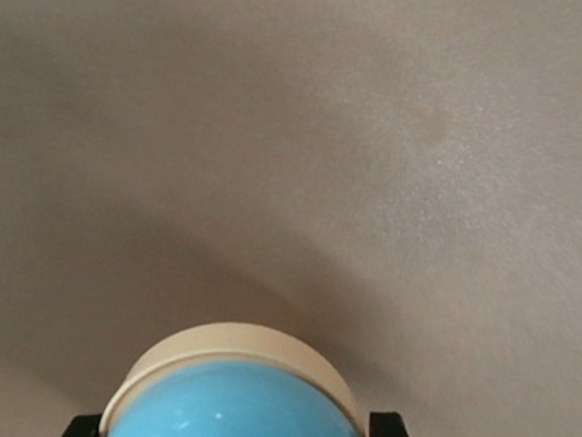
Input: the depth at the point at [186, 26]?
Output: Approximately 0.171 meters.
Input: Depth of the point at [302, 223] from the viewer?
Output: It's roughly 0.180 meters from the lens.
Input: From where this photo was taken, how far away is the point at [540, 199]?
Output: The point at [540, 199] sits about 0.180 meters away.
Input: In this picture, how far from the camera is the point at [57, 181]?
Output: Looks like 0.178 meters.
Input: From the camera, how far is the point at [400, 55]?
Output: That's 0.172 meters.
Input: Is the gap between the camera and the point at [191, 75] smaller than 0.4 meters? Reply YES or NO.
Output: YES
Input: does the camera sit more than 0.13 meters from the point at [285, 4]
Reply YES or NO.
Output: YES
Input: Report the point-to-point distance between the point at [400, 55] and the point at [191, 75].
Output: Estimated: 0.055 meters.
